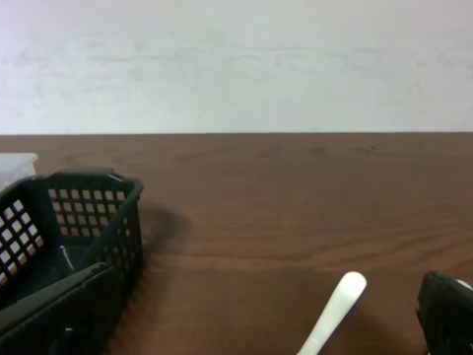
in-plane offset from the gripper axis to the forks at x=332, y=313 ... right 58 mm and down 154 mm
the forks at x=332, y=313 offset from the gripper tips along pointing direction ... 133 mm
